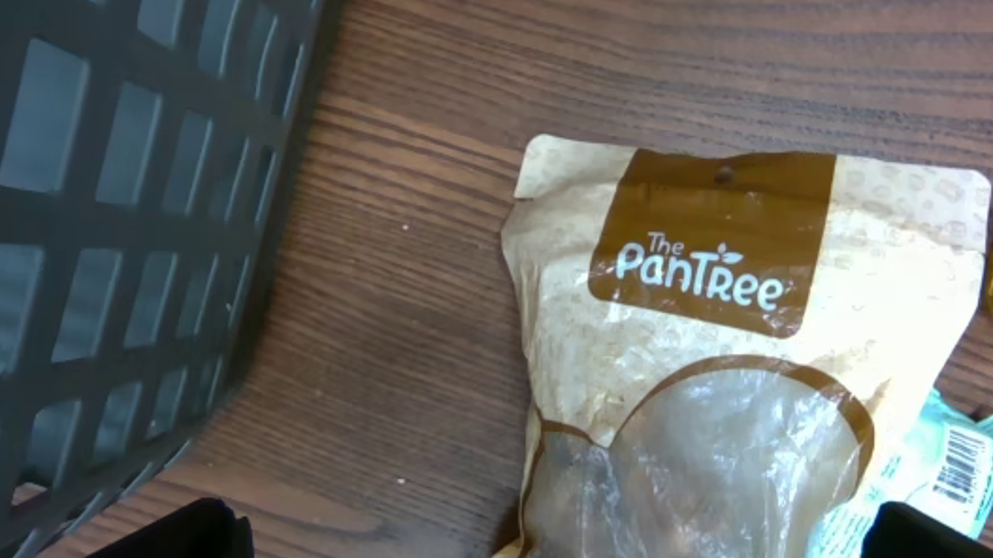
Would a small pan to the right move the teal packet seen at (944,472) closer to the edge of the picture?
no

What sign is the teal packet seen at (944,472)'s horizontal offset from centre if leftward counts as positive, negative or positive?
negative

